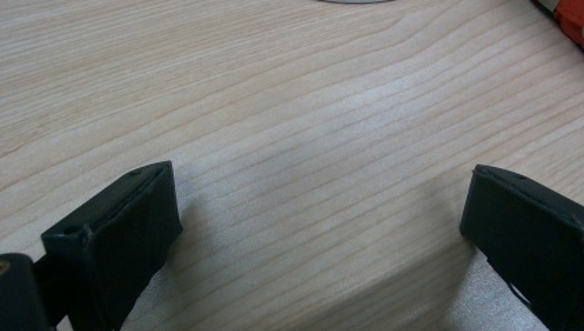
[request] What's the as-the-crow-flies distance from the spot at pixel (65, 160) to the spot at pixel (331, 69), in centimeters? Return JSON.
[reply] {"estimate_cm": 10.9}
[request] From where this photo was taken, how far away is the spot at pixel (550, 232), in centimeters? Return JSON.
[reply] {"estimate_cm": 5.9}
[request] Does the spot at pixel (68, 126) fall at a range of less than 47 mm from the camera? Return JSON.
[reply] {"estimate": false}
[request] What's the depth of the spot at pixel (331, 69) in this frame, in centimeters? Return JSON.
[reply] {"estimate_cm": 12.7}
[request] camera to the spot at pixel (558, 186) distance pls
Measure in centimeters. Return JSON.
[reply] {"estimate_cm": 10.5}
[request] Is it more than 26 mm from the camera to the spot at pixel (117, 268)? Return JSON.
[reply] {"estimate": true}
